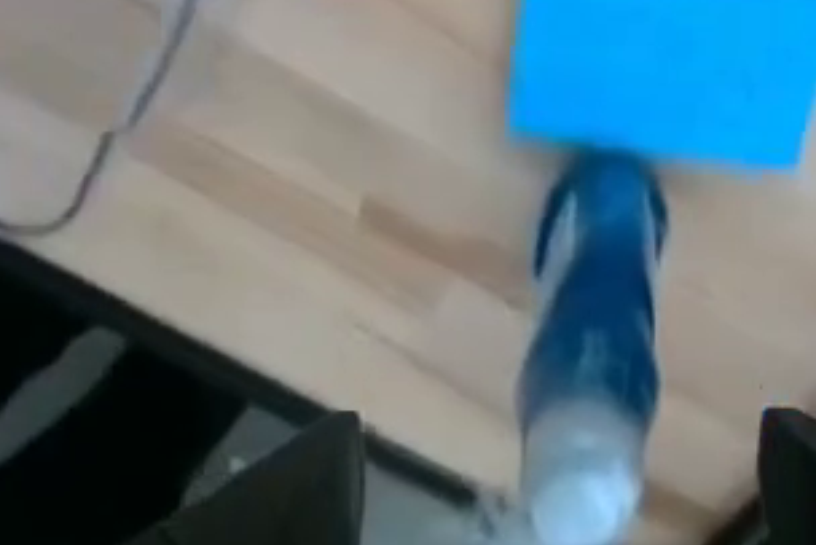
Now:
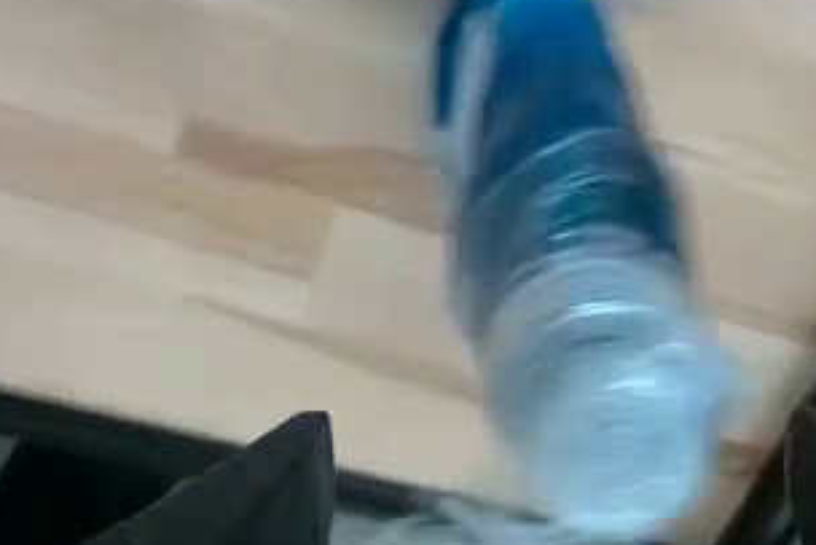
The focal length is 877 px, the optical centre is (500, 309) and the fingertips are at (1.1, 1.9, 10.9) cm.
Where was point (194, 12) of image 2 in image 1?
[394, 135]
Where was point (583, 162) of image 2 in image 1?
[604, 349]
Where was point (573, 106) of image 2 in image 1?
[611, 306]
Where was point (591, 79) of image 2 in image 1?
[628, 297]
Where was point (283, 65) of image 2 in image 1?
[443, 180]
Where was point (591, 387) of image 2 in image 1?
[573, 480]
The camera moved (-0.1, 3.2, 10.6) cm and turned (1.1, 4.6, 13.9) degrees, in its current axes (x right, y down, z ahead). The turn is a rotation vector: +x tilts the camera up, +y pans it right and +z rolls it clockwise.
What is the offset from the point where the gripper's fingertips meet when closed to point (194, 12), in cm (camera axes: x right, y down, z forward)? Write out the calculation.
In image 1: (394, 135)
Lens distortion: small
Corrected for the turn = (394, 135) rotated by (-1.1, -4.6, -13.9) degrees = (285, 189)
Disparity in y = 189 − 12 = 177 px
Pixels from centre = 189 − 309 = -120 px
Depth = (focal length × move down − pixels from centre × move ahead) ÷ disparity = (877 × 3.2 − (-120) × 10.6) ÷ 177 = (2806.4 − (-1272)) ÷ 177 = 4078.4 ÷ 177 = 23.0 cm
Right of the camera = (x − centre x) × depth ÷ focal length = (194 − 500) × 23.0 ÷ 877 = -8.0 cm
Down from the camera = (y − centre y) × depth ÷ focal length = (12 − 309) × 23.0 ÷ 877 = -7.8 cm
Offset = (right, down, depth) − fingertips = (-8.0, -7.8, 23.0) − (1.1, 1.9, 10.9) = (-9.1, -9.7, 12.1) cm
Between the fingers? no
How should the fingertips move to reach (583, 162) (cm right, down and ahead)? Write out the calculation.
In image 1: (604, 349)
Lens distortion: small
Corrected for the turn = (604, 349) rotated by (-1.1, -4.6, -13.9) degrees = (542, 348)
Disparity in y = 348 − 162 = 186 px
Pixels from centre = 348 − 309 = 39 px
Depth = (focal length × move down − pixels from centre × move ahead) ÷ disparity = (877 × 3.2 − 39 × 10.6) ÷ 186 = (2806.4 − 413.4) ÷ 186 = 2393 ÷ 186 = 12.9 cm
Right of the camera = (x − centre x) × depth ÷ focal length = (583 − 500) × 12.9 ÷ 877 = 1.2 cm
Down from the camera = (y − centre y) × depth ÷ focal length = (162 − 309) × 12.9 ÷ 877 = -2.2 cm
Offset = (right, down, depth) − fingertips = (1.2, -2.2, 12.9) − (1.1, 1.9, 10.9) = (0.1, -4.1, 2.0) cm
Between the fingers? no
